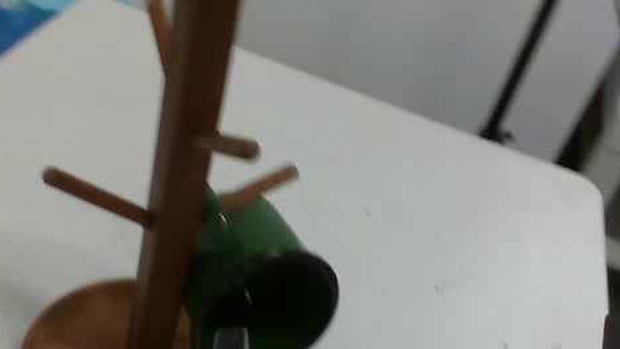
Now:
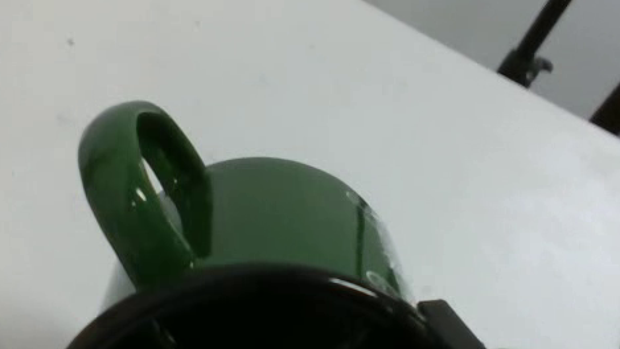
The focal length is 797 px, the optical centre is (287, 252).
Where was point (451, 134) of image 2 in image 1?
[460, 178]
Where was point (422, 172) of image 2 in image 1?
[447, 203]
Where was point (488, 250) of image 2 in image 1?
[502, 246]
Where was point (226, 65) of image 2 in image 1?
[305, 147]
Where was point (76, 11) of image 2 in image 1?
hidden
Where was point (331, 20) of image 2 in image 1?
[363, 114]
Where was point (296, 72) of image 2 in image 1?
[350, 148]
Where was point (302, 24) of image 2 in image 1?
[345, 118]
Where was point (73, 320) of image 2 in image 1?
hidden
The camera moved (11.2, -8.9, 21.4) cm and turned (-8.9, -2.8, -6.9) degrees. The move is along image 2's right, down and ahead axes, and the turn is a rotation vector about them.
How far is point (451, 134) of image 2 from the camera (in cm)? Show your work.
Match in image 1: (460, 178)
Lens distortion: small
Corrected for the turn = (460, 178) rotated by (8.9, 2.8, 6.9) degrees = (522, 74)
Disparity in x = 522 - 451 = 71 px
Pixels from centre = 522 - 287 = 235 px
Depth = (focal length × move right - pixels from centre × move ahead) / disparity = (797 × 11.2 - 235 × 21.4) / 71 = (8926.4 - 5029) / 71 = 3897.4 / 71 = 54.9 cm
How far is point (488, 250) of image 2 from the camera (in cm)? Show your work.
Match in image 1: (502, 246)
Lens distortion: small
Corrected for the turn = (502, 246) rotated by (8.9, 2.8, 6.9) degrees = (554, 149)
Disparity in y = 149 - 250 = -101 px
Pixels from centre = 149 - 252 = -103 px
Depth = (focal length × move down - pixels from centre × move ahead) / disparity = (797 × (-8.9) - (-103) × 21.4) / (-101) = (-7093.3 - (-2204.2)) / (-101) = -4889.1 / (-101) = 48.4 cm
